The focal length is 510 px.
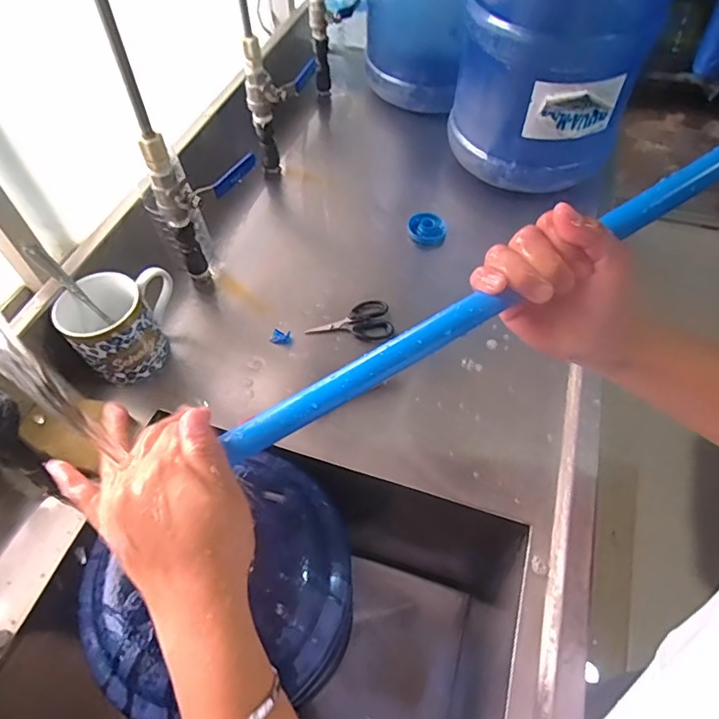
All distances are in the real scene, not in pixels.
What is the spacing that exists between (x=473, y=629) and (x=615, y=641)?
0.765m

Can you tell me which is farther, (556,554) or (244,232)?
(244,232)

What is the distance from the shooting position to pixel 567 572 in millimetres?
477

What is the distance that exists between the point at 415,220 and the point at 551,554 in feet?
1.563

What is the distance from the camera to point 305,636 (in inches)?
17.63

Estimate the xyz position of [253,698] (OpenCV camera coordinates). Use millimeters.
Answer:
(-55, 177, 265)

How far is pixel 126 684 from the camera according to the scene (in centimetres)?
43.2

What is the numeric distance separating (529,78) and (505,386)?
0.394 m

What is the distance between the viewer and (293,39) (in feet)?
3.293

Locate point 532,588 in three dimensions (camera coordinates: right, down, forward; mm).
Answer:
(161, 213, 474)

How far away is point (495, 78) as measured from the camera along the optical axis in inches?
26.38

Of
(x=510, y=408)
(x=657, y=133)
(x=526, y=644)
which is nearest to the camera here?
(x=526, y=644)

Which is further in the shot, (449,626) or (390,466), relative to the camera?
(449,626)

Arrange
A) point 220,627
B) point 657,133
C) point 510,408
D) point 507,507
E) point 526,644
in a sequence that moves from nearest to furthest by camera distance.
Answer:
1. point 220,627
2. point 526,644
3. point 507,507
4. point 510,408
5. point 657,133

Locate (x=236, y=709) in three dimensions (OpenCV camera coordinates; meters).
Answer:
(-0.063, 0.179, 0.259)

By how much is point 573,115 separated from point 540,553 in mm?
548

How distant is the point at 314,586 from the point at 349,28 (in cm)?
105.2

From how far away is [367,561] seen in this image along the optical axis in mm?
822

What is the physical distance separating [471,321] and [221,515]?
189 mm

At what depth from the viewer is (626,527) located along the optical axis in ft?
4.417

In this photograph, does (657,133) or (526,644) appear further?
(657,133)

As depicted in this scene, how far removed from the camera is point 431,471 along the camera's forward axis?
540 mm

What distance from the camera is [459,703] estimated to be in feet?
2.333
